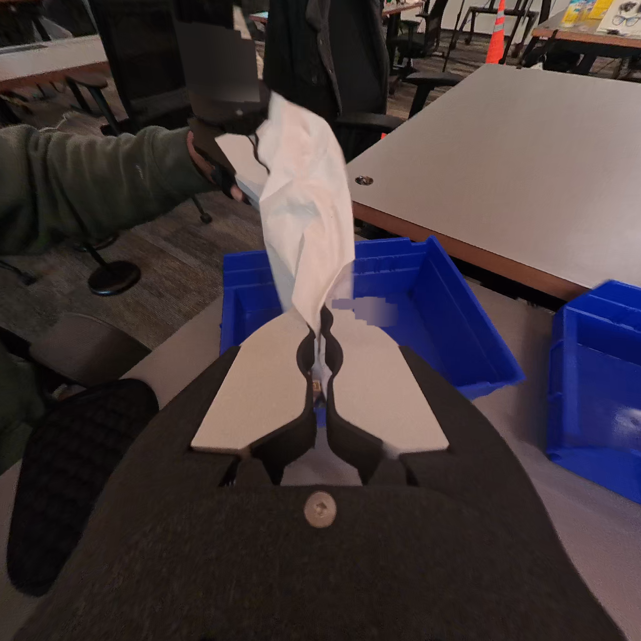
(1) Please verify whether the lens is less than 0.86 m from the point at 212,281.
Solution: no
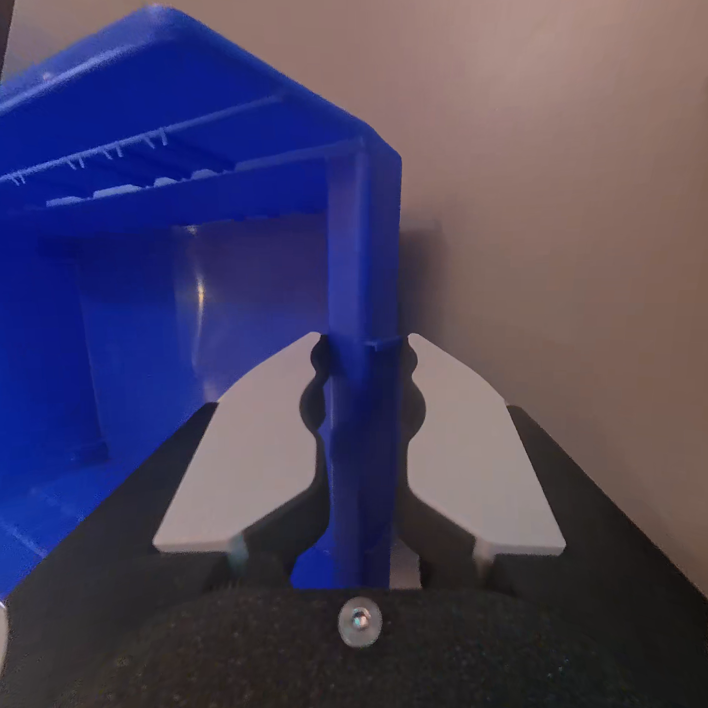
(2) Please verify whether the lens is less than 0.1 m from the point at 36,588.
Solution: yes
